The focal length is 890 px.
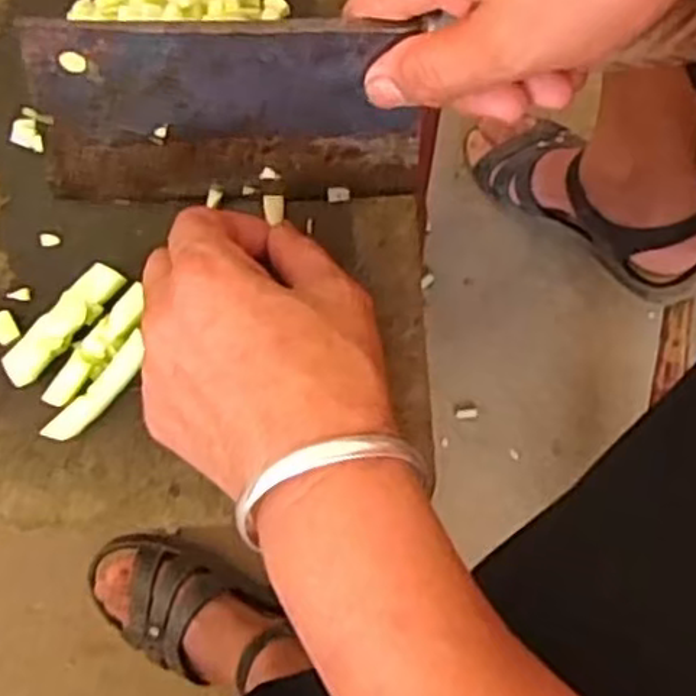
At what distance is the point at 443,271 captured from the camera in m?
0.783

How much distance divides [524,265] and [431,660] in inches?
22.74

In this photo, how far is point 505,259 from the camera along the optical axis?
2.575ft

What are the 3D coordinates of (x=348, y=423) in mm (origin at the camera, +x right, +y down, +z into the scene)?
(0, 23, 276)

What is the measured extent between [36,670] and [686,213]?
621mm

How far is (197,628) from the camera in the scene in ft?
2.172

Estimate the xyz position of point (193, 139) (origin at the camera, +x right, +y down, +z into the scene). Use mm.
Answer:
(-62, -83, 347)

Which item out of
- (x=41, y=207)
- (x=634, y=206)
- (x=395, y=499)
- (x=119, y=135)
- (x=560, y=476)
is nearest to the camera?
(x=395, y=499)

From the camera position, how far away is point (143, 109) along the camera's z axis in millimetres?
334

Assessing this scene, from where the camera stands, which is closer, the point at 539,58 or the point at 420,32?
the point at 539,58

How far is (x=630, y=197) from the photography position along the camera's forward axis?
0.652 meters

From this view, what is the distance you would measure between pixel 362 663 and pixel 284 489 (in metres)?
0.054

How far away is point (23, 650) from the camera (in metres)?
0.737

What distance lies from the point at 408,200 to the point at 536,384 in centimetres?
42.9

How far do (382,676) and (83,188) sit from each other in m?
0.232

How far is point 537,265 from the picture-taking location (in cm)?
78.6

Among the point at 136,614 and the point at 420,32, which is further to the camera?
the point at 136,614

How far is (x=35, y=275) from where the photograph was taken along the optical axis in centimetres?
37.8

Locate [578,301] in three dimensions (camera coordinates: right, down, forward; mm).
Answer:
(200, -41, 783)

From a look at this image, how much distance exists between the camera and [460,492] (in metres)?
0.744

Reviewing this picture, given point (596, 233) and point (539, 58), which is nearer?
point (539, 58)

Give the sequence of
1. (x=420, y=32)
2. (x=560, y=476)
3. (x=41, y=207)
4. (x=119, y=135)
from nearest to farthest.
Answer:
(x=420, y=32), (x=119, y=135), (x=41, y=207), (x=560, y=476)

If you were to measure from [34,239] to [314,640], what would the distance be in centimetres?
21.7
